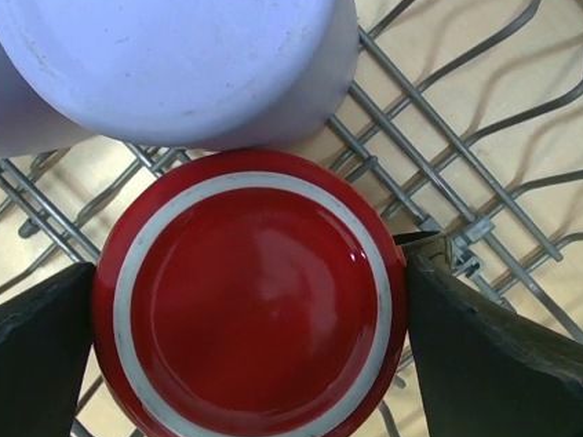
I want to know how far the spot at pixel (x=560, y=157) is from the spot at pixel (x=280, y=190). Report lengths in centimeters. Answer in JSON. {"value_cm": 14.5}
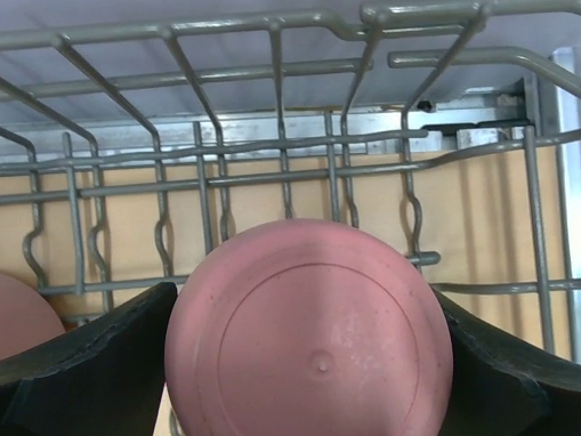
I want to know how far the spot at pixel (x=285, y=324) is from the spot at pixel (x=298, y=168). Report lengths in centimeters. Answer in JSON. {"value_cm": 12.4}
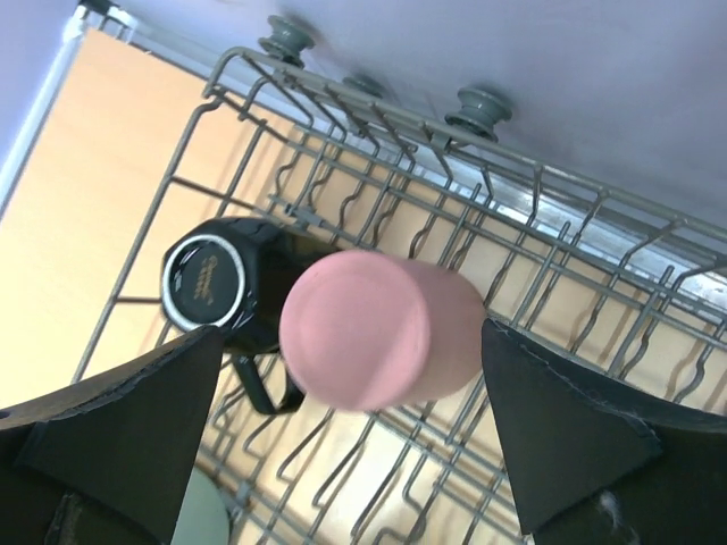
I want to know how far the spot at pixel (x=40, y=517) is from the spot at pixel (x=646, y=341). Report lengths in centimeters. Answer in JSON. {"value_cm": 28.0}
